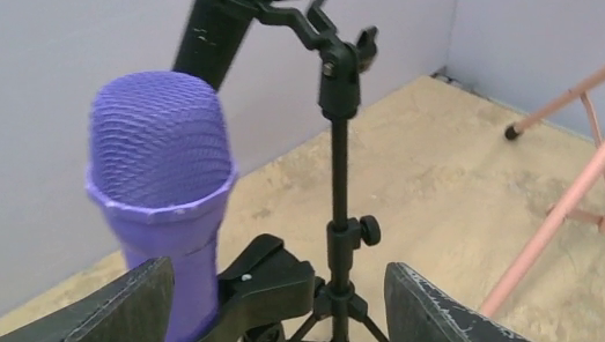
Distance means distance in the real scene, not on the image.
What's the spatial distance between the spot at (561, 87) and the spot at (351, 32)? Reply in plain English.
The distance separating the spot at (561, 87) and the spot at (351, 32) is roughly 12.8 inches.
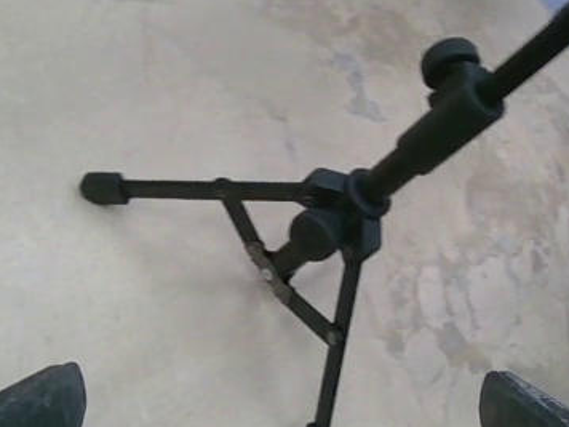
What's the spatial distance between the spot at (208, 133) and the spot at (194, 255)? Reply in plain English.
The distance separating the spot at (208, 133) and the spot at (194, 255) is roughly 3.1 inches.
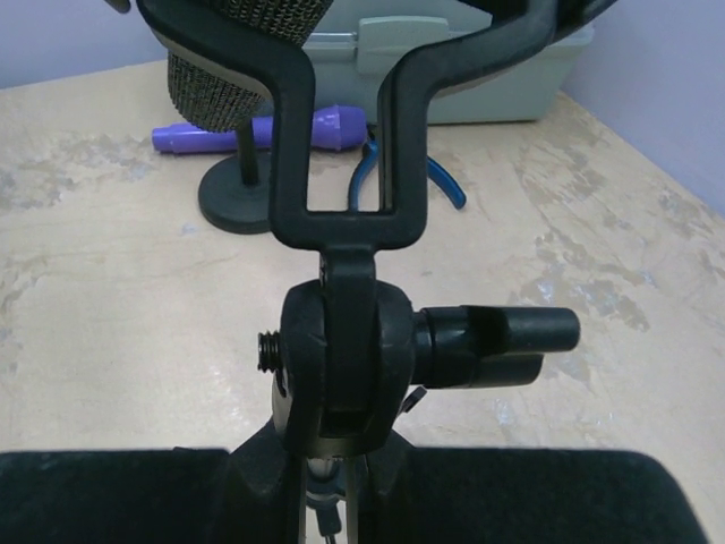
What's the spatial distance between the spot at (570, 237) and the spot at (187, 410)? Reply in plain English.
The distance separating the spot at (570, 237) and the spot at (187, 410) is roughly 15.4 inches.
